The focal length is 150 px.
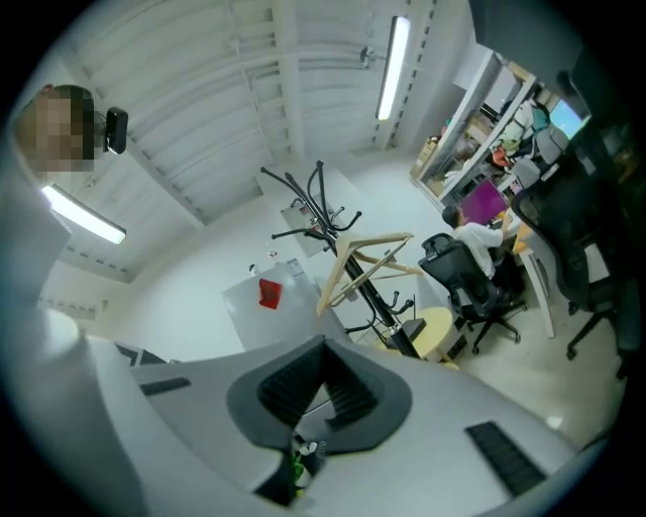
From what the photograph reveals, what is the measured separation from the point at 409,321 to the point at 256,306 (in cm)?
98.0

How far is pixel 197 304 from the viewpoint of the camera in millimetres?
1372

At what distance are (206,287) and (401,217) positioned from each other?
2.428 metres

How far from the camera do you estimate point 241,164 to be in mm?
1549

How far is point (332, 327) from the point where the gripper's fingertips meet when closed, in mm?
822

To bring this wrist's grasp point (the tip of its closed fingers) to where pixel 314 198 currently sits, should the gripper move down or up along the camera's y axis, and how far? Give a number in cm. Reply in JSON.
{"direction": "up", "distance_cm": 65.8}

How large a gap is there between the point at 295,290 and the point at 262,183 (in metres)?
1.454

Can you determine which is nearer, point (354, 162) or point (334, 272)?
point (334, 272)

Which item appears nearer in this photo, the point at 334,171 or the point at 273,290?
the point at 273,290

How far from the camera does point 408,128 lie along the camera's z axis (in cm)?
201.7

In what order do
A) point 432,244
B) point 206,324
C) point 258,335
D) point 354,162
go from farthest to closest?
point 354,162, point 206,324, point 432,244, point 258,335

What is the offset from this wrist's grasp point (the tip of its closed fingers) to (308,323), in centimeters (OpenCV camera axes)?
(-7.6, 33.7, 71.6)

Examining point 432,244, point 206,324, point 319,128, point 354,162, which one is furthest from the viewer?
point 354,162

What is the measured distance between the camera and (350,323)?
1185 millimetres

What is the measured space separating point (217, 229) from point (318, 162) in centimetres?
183.1

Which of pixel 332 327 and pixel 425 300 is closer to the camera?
pixel 332 327

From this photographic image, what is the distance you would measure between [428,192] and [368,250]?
1.498m

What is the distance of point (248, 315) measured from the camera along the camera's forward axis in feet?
2.566

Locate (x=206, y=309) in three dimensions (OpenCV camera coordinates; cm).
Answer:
(-125.5, 58.7, 136.0)

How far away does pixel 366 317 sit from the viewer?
3.942 feet

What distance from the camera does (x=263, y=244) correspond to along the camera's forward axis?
161.2 cm

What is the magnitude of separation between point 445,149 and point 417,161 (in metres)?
0.451

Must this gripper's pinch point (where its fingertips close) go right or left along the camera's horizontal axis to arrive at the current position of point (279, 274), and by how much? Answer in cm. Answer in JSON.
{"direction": "left", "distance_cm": 26.2}

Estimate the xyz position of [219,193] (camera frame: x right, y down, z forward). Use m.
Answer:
(-1.345, -0.804, 1.687)

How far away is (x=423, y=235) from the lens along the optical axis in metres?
1.657

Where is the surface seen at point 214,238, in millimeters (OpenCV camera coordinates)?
(-1337, -201, 1649)

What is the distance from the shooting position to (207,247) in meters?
1.606
